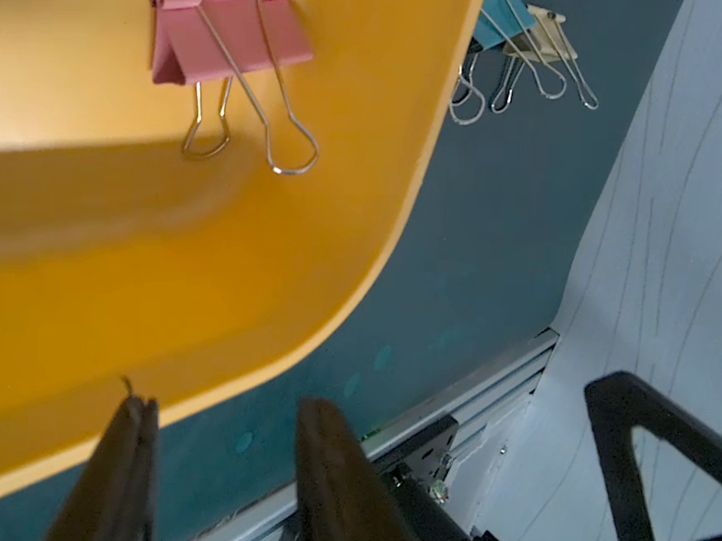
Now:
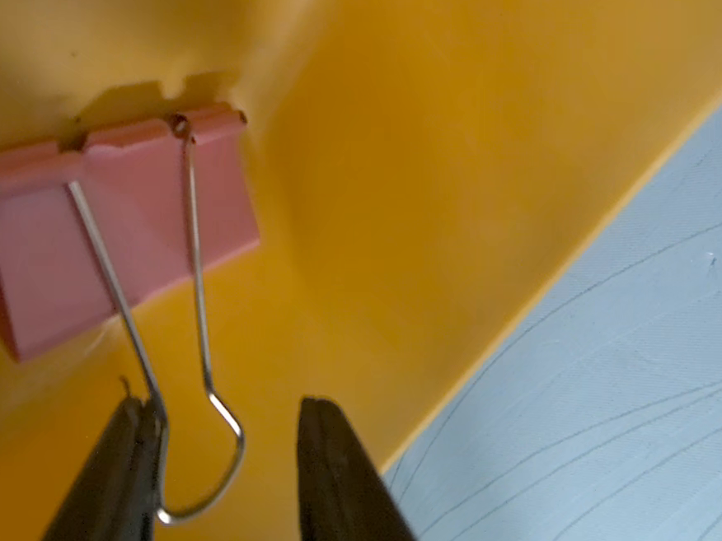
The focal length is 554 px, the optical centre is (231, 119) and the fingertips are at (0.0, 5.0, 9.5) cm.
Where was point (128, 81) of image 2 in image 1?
out of view
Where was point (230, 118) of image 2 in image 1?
out of view
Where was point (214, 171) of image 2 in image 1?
[278, 15]
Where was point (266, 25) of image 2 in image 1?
out of view
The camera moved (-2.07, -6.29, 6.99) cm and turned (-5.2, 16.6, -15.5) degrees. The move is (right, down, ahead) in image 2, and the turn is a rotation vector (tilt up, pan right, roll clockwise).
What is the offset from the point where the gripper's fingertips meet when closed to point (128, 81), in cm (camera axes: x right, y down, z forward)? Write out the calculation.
Match in image 1: out of view, so can't triangulate
Estimated depth ≈ 8.9 cm
Right of the camera = (x − centre x) × depth ÷ focal length = (128 − 231) × 8.9 ÷ 554 = -1.7 cm
Down from the camera = (y − centre y) × depth ÷ focal length = (81 − 119) × 8.9 ÷ 554 = -0.6 cm
From the fingertips = (right, down, depth) − fingertips = (-1.7, -0.6, 8.9) − (0.0, 5.0, 9.5) = (-1.7, -5.6, -0.6) cm
If I closed now, would that point be between the fingertips? no
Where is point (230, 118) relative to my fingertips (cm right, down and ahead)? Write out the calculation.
Match in image 1: out of view, so can't triangulate
Estimated depth ≈ 10.4 cm
Right of the camera = (x − centre x) × depth ÷ focal length = (230 − 231) × 10.4 ÷ 554 = 0.0 cm
Down from the camera = (y − centre y) × depth ÷ focal length = (118 − 119) × 10.4 ÷ 554 = 0.0 cm
From the fingertips = (right, down, depth) − fingertips = (0.0, 0.0, 10.4) − (0.0, 5.0, 9.5) = (0.0, -5.0, 0.9) cm
If I closed now, would that point be between the fingertips? no
